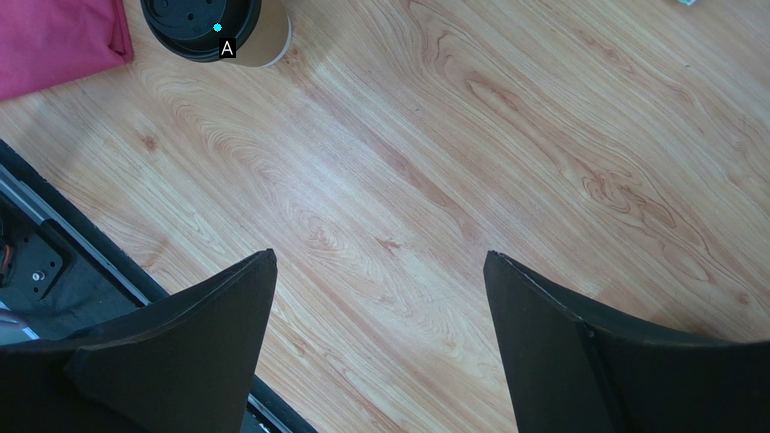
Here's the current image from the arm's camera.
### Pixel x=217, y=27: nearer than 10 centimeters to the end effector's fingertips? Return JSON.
{"estimate": false}

